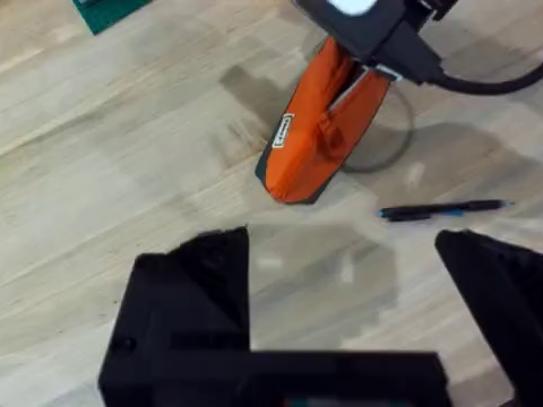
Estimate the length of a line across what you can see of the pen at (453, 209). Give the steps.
True size ~ 14.1 cm
Edge pixels: (379, 215), (508, 205)
Size in the image = sqrt((508 - 379)**2 + (215 - 205)**2) = 129 px
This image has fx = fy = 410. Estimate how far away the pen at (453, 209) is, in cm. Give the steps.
Distance from the camera = focal length * true size / size in the image = 410 * 14.1 / 129 = 44.8 cm
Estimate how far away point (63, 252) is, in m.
0.465
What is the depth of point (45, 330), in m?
0.456
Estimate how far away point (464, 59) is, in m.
0.473
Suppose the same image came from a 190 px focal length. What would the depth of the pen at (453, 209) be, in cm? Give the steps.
Distance from the camera = focal length * true size / size in the image = 190 * 14.1 / 129 = 20.8 cm
